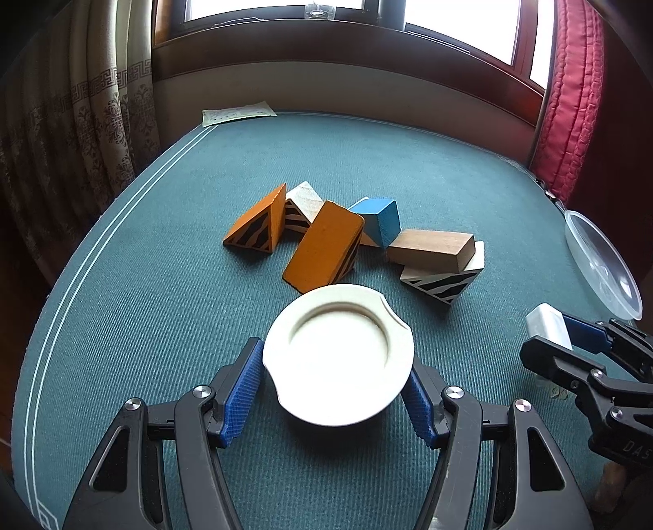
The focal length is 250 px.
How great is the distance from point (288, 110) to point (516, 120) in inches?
24.15

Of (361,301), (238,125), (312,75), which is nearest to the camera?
(361,301)

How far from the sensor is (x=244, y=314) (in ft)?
0.47

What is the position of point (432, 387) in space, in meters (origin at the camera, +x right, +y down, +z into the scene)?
(0.039, 0.041, 0.081)

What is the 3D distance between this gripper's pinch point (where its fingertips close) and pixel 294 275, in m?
0.05

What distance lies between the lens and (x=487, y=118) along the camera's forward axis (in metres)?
0.46

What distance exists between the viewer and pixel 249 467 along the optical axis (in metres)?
0.09

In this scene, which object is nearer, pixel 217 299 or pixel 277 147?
pixel 217 299

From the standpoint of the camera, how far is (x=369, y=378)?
9.5 cm

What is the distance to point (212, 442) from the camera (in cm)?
6.2

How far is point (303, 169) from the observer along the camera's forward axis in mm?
267

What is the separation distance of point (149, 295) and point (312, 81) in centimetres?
55.2

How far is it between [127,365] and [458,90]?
744 millimetres

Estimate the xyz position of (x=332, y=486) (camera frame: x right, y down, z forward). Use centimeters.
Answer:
(0.2, 9.9, 8.7)

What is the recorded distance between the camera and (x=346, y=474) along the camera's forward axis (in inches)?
3.60

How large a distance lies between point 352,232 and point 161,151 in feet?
2.27

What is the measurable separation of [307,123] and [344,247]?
354mm

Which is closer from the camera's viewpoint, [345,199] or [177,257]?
[177,257]

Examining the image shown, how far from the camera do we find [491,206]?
0.890 feet

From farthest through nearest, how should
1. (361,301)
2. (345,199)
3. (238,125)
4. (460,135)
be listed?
(460,135) > (238,125) > (345,199) > (361,301)

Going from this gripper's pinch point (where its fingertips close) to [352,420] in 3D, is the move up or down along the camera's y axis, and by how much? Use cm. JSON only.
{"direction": "down", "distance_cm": 1.9}

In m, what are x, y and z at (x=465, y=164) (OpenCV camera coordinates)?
(0.243, -0.194, 0.359)

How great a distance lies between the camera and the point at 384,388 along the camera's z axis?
89mm

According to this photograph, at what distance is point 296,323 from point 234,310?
0.170 ft

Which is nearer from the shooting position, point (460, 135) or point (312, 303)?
point (312, 303)

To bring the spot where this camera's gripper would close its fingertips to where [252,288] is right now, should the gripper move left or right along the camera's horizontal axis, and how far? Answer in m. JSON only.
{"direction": "left", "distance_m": 0.047}

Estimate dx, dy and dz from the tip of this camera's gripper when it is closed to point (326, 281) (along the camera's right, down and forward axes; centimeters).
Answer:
(0.0, -3.1, 2.0)
